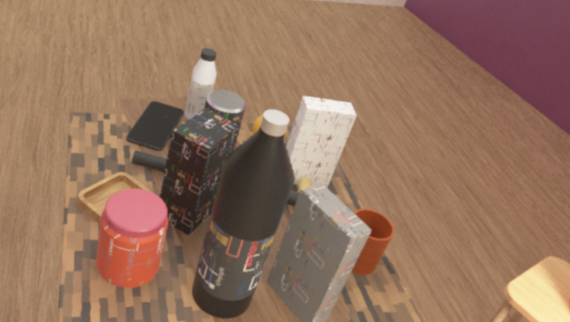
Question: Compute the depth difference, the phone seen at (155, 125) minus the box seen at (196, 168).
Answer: 26.3 centimeters

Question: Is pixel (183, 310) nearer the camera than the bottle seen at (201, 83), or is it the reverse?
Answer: Pixel (183, 310)

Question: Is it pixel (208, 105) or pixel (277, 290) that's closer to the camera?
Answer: Pixel (277, 290)

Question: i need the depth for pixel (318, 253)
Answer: 74.3 centimeters

